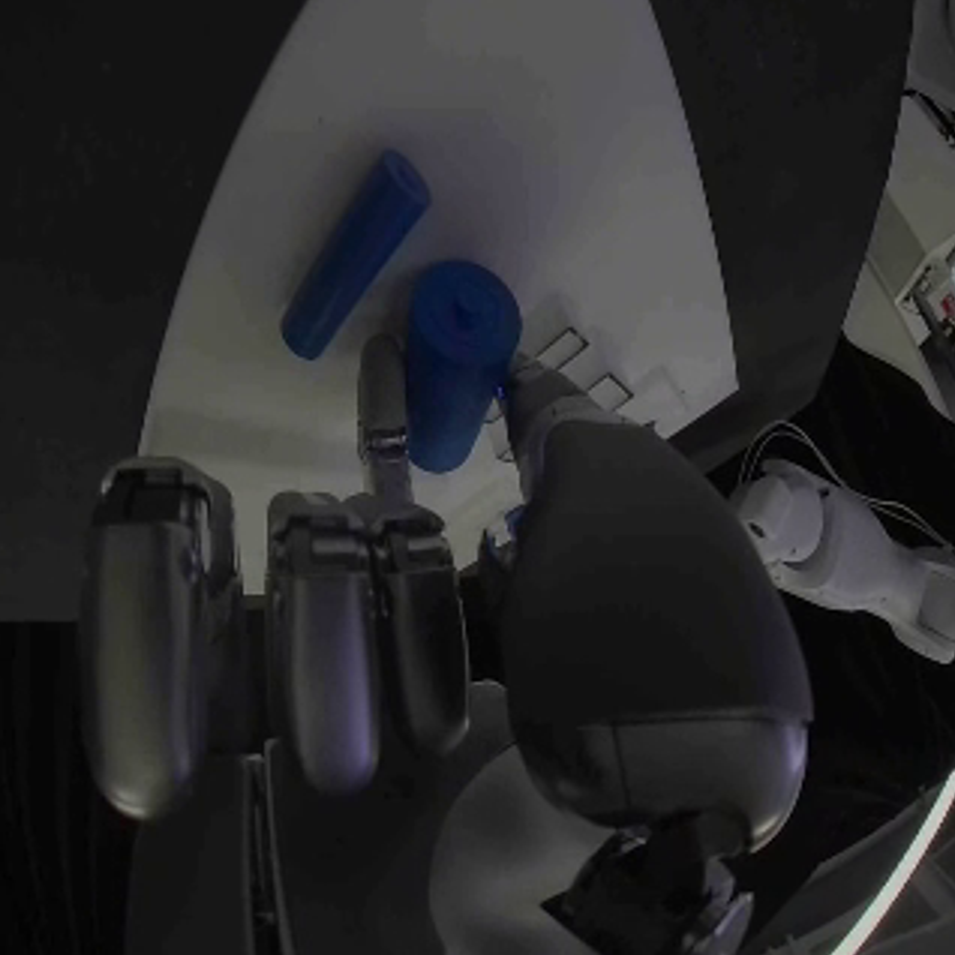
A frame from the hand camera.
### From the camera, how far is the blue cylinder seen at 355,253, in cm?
About 8.7 cm from the camera.

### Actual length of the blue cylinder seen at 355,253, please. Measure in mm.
Approximately 50 mm.

